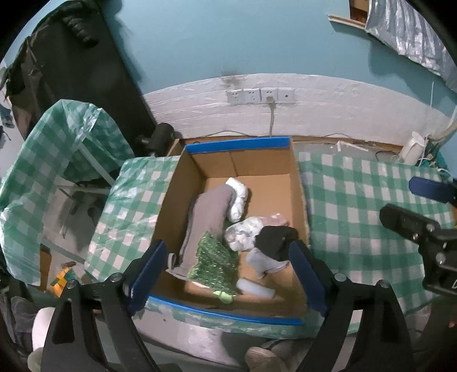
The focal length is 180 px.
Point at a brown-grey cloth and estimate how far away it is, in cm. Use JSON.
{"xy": [208, 211], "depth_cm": 31.6}
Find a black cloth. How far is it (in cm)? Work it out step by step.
Position in the image: (273, 240)
Edge pixels: (268, 256), (282, 225)
Size in the image = √((282 - 268)² + (256 - 225)²) = 34 px
True size ≈ 5.0 cm
Distance = focal length · true size / size in the image = 180 · 5.0 / 34 = 26.5 cm
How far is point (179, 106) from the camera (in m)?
0.89
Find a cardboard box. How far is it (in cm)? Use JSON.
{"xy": [264, 163], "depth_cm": 37.2}
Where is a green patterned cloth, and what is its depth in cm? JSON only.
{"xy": [346, 191], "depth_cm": 33.5}
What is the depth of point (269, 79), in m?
0.68
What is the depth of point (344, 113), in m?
0.71
